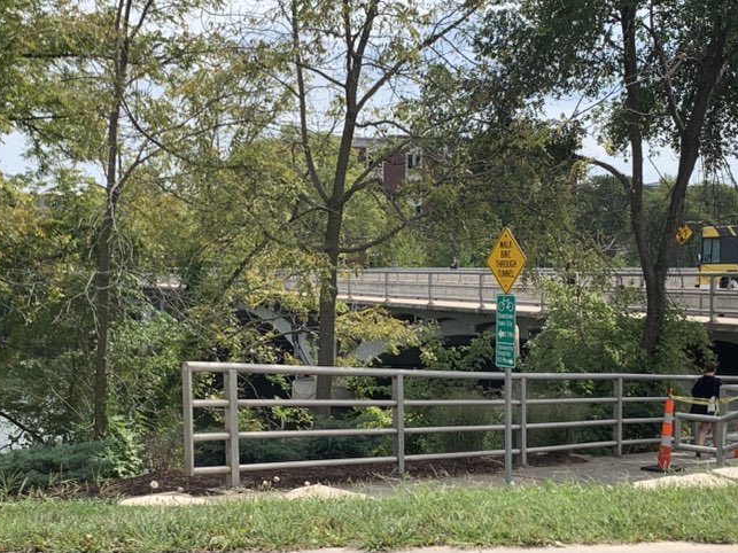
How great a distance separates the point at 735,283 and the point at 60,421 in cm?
3224

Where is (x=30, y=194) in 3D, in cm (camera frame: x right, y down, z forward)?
(-559, -135, 1509)

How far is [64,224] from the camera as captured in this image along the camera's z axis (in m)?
15.1

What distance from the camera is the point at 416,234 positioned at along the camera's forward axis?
46.4 ft

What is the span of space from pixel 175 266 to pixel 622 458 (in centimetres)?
760

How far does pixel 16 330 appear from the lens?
16356mm

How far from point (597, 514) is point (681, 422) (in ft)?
32.9

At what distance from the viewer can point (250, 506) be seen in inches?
256

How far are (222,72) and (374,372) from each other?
17.6 feet

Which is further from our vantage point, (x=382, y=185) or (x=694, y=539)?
(x=382, y=185)

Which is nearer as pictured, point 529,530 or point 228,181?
point 529,530

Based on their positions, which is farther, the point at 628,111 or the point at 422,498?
the point at 628,111

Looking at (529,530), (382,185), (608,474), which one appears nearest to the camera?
(529,530)

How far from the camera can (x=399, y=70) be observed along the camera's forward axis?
1337cm

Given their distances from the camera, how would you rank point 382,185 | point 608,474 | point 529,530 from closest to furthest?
point 529,530, point 608,474, point 382,185

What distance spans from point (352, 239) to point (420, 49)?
4.50 m

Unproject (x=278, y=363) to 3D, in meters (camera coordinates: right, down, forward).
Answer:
(-1.87, 1.78, 18.80)

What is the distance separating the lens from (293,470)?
1004cm

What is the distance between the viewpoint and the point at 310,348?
19.8m

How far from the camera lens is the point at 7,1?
13502 millimetres

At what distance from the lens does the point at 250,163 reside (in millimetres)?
12956

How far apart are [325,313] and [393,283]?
949 inches

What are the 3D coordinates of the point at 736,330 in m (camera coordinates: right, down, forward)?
(9.03, 1.34, 22.44)
